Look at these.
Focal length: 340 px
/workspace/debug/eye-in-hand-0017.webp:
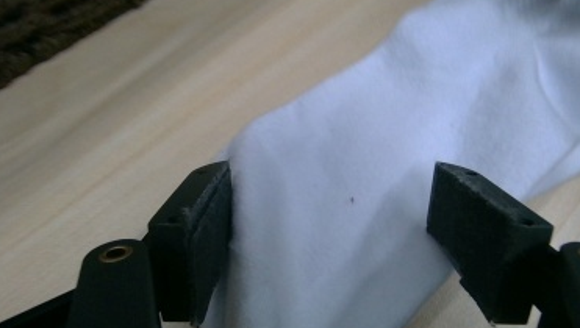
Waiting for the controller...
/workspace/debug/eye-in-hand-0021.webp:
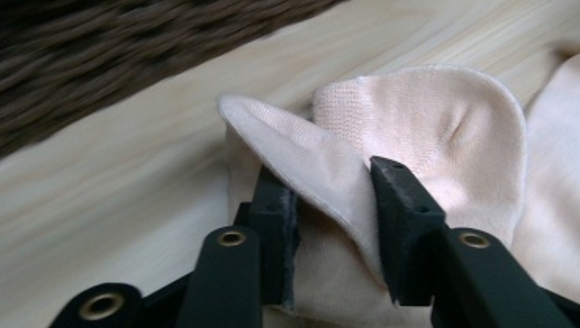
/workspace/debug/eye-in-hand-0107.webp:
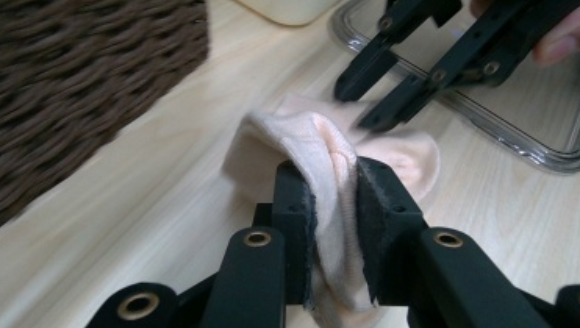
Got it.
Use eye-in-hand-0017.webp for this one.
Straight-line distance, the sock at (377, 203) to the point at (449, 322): 4.7 cm.
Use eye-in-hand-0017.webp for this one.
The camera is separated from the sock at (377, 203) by 9.9 cm.
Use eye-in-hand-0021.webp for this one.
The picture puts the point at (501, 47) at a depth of 16.9 cm.
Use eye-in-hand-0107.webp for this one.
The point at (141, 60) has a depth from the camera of 16.9 cm.
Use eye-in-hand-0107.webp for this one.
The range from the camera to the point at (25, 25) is 11.5 cm.
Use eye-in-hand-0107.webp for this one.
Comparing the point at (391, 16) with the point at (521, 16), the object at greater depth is the point at (391, 16).
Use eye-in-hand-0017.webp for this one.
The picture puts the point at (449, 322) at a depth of 10.6 cm.
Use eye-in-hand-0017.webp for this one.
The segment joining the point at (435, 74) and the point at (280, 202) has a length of 8.2 cm.
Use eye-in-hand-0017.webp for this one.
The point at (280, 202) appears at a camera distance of 9.9 cm.
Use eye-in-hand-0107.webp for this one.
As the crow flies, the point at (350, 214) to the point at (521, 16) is 12.3 cm.
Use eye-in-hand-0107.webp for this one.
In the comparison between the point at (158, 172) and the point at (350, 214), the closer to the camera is the point at (350, 214).
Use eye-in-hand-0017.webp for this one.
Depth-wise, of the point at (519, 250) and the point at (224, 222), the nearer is the point at (519, 250).
